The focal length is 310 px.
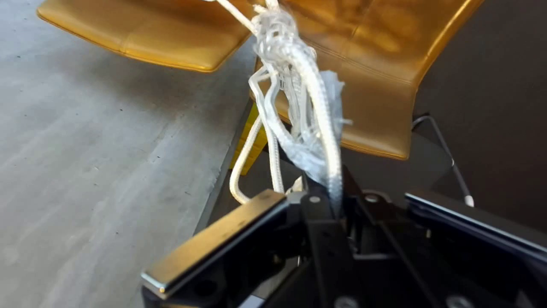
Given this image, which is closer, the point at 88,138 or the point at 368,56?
the point at 88,138

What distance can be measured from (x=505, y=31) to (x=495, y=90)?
288mm

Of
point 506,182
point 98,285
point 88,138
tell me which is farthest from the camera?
point 506,182

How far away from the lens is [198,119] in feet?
2.651

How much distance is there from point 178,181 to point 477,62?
5.046 ft

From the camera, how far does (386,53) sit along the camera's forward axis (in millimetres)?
774

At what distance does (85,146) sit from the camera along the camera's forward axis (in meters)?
0.621

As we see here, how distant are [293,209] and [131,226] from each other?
51.7 centimetres

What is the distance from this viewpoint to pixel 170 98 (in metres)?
0.819

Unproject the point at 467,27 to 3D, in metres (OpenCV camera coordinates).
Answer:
(0.884, -0.583, 1.435)

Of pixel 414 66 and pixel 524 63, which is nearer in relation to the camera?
pixel 414 66

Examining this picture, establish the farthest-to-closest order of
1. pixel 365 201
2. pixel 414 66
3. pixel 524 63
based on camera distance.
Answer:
pixel 524 63 → pixel 414 66 → pixel 365 201

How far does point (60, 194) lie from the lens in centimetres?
54.5

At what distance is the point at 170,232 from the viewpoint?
1.909ft

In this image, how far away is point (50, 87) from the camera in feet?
2.226

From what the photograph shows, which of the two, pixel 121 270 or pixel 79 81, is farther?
pixel 79 81

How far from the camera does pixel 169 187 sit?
640 mm

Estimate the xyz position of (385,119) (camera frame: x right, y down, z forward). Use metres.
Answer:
(0.252, -0.081, 0.706)

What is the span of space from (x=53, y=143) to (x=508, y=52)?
1800 millimetres

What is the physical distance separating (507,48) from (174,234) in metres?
1.663

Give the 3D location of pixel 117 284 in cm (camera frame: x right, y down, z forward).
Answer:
(-24.7, 20.4, 49.5)

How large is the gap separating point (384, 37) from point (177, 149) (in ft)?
1.823

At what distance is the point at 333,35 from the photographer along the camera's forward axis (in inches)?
30.02
